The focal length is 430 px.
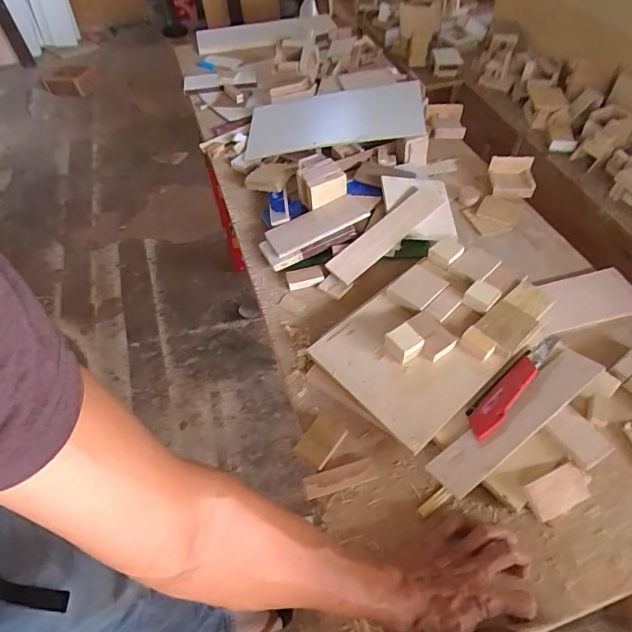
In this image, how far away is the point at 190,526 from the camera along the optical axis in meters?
0.269

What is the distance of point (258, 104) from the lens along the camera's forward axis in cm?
100.8

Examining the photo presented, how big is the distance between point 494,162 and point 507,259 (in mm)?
219

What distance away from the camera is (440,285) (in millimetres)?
619

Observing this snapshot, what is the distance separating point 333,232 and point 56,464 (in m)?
0.556

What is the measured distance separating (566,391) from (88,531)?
0.514 metres

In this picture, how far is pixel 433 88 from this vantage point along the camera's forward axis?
105.9 cm

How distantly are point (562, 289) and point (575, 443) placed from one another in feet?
0.821

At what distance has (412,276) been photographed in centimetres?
63.6

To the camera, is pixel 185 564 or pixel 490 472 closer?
pixel 185 564

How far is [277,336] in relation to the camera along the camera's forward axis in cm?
63.7

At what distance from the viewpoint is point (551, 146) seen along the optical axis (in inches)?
32.74

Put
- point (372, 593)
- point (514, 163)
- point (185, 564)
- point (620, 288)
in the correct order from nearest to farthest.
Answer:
point (185, 564) → point (372, 593) → point (620, 288) → point (514, 163)

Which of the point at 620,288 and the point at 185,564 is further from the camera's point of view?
the point at 620,288

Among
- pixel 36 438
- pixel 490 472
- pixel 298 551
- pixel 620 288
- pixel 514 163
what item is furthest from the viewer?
pixel 514 163

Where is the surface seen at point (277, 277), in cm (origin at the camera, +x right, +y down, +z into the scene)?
(-6.2, -6.2, 69.9)

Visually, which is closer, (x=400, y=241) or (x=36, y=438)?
(x=36, y=438)

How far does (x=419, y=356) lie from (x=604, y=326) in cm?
28.5

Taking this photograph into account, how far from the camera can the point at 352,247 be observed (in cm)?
69.1

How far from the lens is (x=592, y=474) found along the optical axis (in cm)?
50.0

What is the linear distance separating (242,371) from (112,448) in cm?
125.7

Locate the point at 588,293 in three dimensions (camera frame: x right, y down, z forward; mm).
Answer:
(409, -33, 641)

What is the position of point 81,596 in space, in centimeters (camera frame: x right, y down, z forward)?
(-33.5, 40.2, 61.2)
